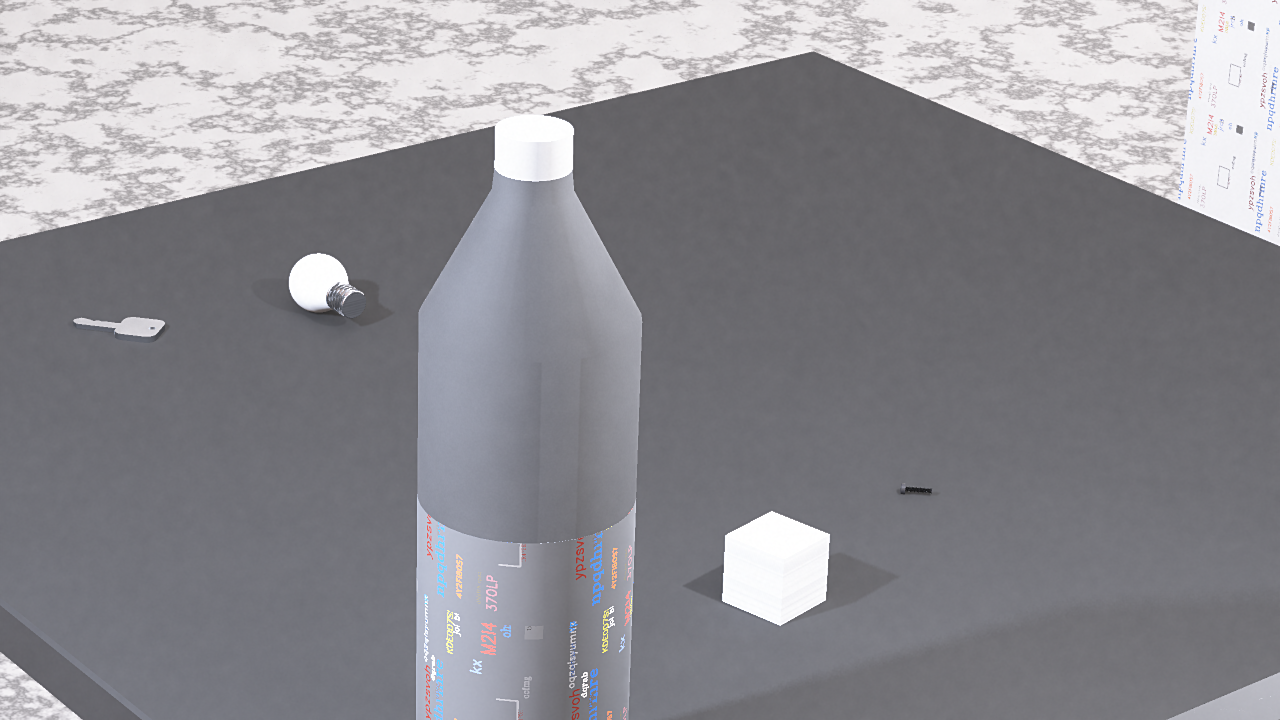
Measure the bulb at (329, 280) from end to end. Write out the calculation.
True size ~ 3.1 cm
Opposite edges: (324, 311), (333, 258)
Size in the image = sqrt((333 - 324)**2 + (311 - 258)**2) = 54 px
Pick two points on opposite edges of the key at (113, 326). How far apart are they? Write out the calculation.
True size ~ 5.2 cm
Opposite edges: (73, 322), (162, 332)
Size in the image = sqrt((162 - 73)**2 + (332 - 322)**2) = 90 px
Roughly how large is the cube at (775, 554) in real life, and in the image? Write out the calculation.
True size ~ 5.3 cm
Opposite edges: (772, 621), (778, 514)
Size in the image = sqrt((778 - 772)**2 + (621 - 514)**2) = 107 px
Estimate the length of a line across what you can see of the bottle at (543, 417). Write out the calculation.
True size ~ 8.6 cm
Opposite edges: (418, 417), (638, 418)
Size in the image = sqrt((638 - 418)**2 + (418 - 417)**2) = 220 px
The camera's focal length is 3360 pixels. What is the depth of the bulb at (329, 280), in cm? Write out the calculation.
Distance = focal length * true size / size in the image = 3360 * 3.1 / 54 = 192.9 cm
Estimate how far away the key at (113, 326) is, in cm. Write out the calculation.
Distance = focal length * true size / size in the image = 3360 * 5.2 / 90 = 194.1 cm
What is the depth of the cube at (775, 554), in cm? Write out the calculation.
Distance = focal length * true size / size in the image = 3360 * 5.3 / 107 = 166.4 cm
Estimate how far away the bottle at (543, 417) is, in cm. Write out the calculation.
Distance = focal length * true size / size in the image = 3360 * 8.6 / 220 = 131.3 cm
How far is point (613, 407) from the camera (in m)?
1.305
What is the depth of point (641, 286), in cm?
195.1
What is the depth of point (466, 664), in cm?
134.0
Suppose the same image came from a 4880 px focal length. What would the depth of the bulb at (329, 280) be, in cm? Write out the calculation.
Distance = focal length * true size / size in the image = 4880 * 3.1 / 54 = 280.1 cm
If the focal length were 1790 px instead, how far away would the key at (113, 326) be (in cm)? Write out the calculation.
Distance = focal length * true size / size in the image = 1790 * 5.2 / 90 = 103.4 cm
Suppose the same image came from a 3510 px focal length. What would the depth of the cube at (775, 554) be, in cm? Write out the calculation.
Distance = focal length * true size / size in the image = 3510 * 5.3 / 107 = 173.9 cm
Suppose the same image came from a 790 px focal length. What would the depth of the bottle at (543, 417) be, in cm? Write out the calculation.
Distance = focal length * true size / size in the image = 790 * 8.6 / 220 = 30.9 cm
